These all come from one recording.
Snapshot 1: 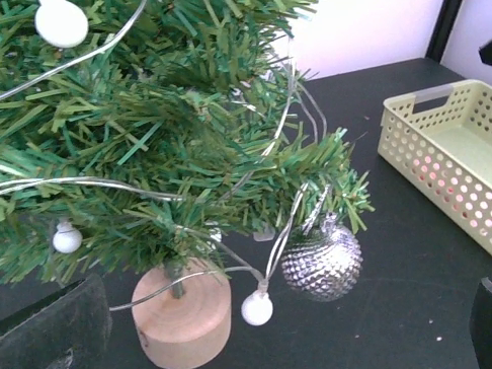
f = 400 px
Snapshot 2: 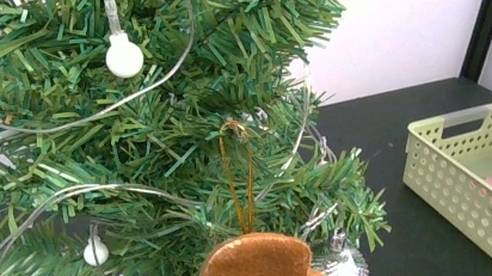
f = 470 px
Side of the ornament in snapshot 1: right.
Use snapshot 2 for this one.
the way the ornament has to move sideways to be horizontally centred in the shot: right.
